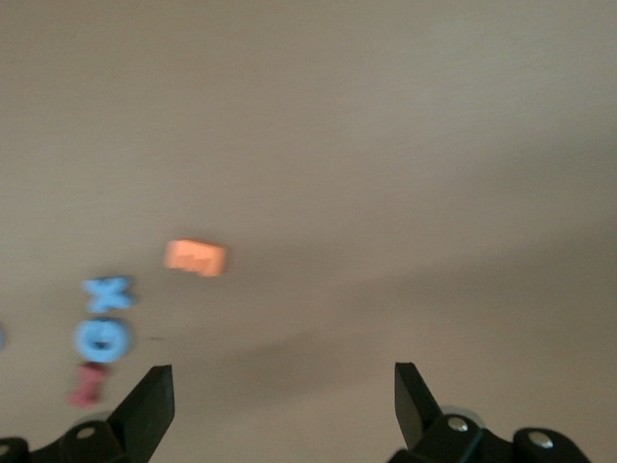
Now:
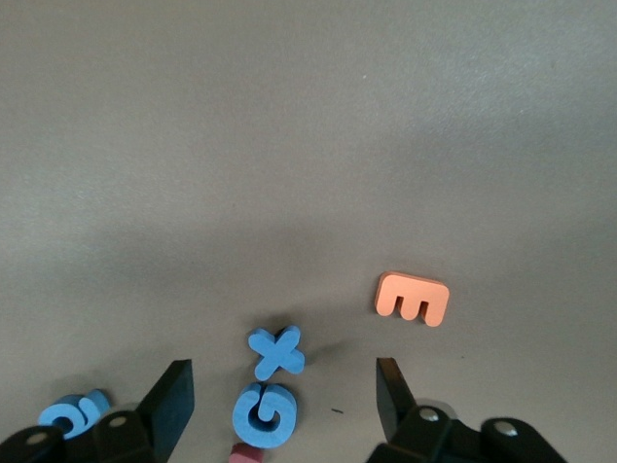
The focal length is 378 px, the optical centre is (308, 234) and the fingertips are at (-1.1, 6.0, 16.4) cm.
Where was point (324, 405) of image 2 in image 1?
[149, 333]
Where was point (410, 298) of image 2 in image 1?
[198, 256]
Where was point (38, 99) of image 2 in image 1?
out of view
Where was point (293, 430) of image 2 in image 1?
[127, 350]
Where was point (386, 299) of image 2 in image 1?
[181, 256]
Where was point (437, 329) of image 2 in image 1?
[217, 277]
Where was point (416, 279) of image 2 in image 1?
[200, 243]
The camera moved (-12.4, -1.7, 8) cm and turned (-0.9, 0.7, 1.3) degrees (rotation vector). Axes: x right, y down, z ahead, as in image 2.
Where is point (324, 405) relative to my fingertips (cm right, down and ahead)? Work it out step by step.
Same point in image 1: (149, 333)
Lens distortion: small
Without the rotation = (149, 333) rotated by (0.9, -0.7, -1.3) degrees = (146, 331)
Parallax in x = 146 - 324 = -178 px
Pixels from centre = 146 - 308 = -162 px
Depth = (focal length · move right - pixels from centre · move ahead) / parallax = (378 · (-12.4) - (-162) · 8) / (-178) = (-4687.2 - (-1296)) / (-178) = -3391.2 / (-178) = 19.1 cm
Right of the camera = (x - centre x) · depth / focal length = (324 - 308) · 19.1 / 378 = 0.8 cm
Down from the camera = (y - centre y) · depth / focal length = (405 - 234) · 19.1 / 378 = 8.6 cm
From the fingertips = (right, down, depth) - fingertips = (0.8, 8.6, 19.1) - (-1.1, 6.0, 16.4) = (1.9, 2.6, 2.7) cm
If I closed now, would that point be between the fingertips? no
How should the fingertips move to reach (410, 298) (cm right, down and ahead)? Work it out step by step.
Same point in image 1: (198, 256)
Lens distortion: small
Without the rotation = (198, 256) rotated by (0.9, -0.7, -1.3) degrees = (194, 253)
Parallax in x = 194 - 410 = -216 px
Pixels from centre = 194 - 308 = -114 px
Depth = (focal length · move right - pixels from centre · move ahead) / parallax = (378 · (-12.4) - (-114) · 8) / (-216) = (-4687.2 - (-912)) / (-216) = -3775.2 / (-216) = 17.5 cm
Right of the camera = (x - centre x) · depth / focal length = (410 - 308) · 17.5 / 378 = 4.7 cm
Down from the camera = (y - centre y) · depth / focal length = (298 - 234) · 17.5 / 378 = 3.0 cm
From the fingertips = (right, down, depth) - fingertips = (4.7, 3.0, 17.5) - (-1.1, 6.0, 16.4) = (5.8, -3.0, 1.1) cm
If I closed now, would that point be between the fingertips? no
